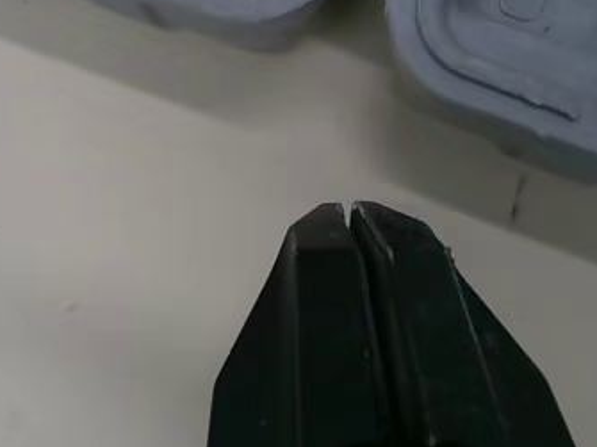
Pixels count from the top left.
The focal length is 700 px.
Relative to the surface at (225, 374), the surface at (289, 8) is further back by 1.1 inches.
Relative to the surface at (339, 319), the surface at (432, 118) is further back by 1.9 inches.
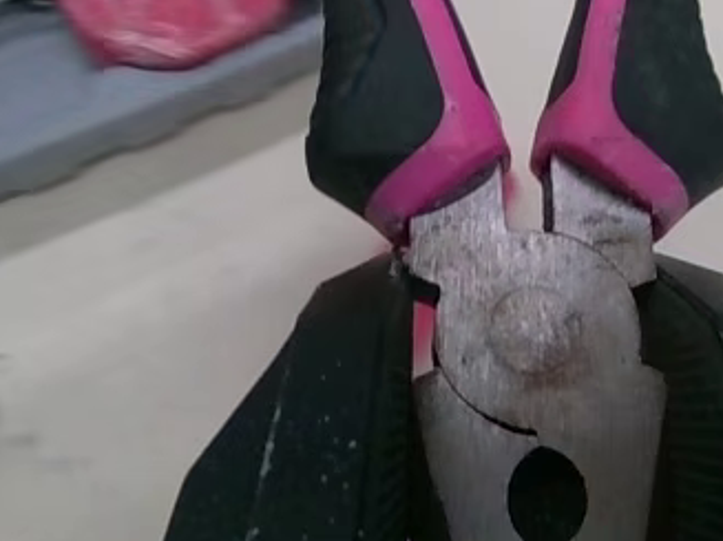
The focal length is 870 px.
Relative to the surface at (602, 155), the surface at (270, 288) is further back by 4.8 inches.
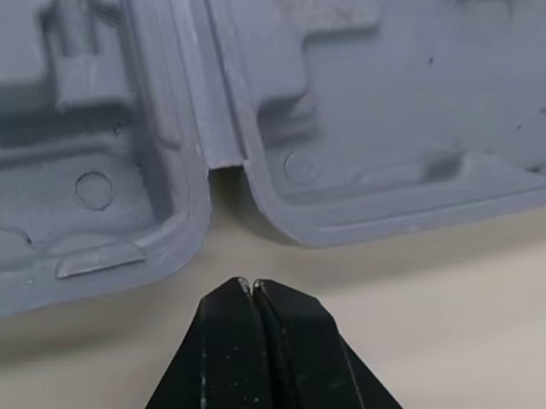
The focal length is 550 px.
Relative to the surface at (226, 128), the surface at (291, 9) is further back by 0.8 inches.
